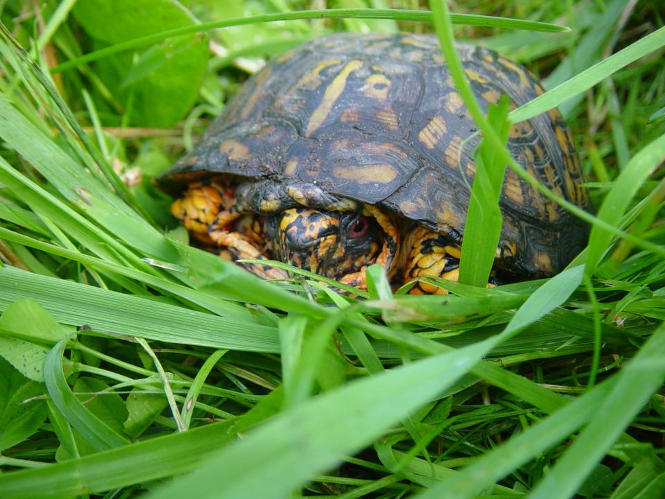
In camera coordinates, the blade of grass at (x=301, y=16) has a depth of 20 cm.
